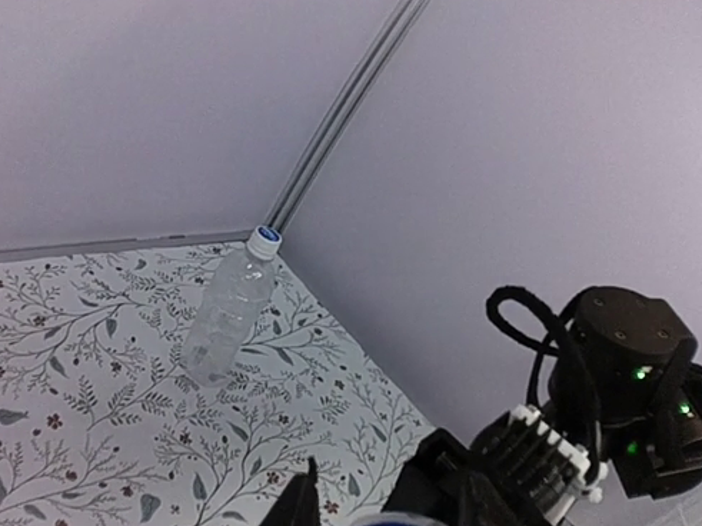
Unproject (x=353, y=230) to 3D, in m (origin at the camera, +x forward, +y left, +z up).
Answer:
(0.860, -0.005, 0.057)

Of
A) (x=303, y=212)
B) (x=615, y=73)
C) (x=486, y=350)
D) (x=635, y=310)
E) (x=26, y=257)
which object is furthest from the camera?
(x=303, y=212)

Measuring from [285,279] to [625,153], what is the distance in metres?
0.576

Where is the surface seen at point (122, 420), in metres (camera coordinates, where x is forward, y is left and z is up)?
(0.459, 0.242, -0.166)

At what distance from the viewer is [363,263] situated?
2.801 ft

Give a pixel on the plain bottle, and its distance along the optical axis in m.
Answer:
[225, 322], 0.517 m

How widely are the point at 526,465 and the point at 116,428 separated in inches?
17.49

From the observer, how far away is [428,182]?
0.769m

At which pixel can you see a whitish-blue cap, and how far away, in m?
(265, 240), 0.477 m

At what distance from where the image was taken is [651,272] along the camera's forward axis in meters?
0.586

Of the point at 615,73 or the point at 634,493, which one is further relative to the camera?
the point at 615,73

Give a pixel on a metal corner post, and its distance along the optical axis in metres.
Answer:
(363, 66), 0.786 metres

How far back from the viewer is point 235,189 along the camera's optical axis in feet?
2.634

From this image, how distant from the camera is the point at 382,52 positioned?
771mm

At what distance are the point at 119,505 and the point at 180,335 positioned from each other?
0.833ft

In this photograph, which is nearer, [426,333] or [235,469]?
[235,469]

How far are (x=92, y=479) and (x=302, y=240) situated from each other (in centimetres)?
61.3

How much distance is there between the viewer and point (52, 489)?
356 millimetres

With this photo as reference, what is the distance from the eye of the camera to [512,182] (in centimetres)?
69.0

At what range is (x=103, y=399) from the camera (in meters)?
0.464
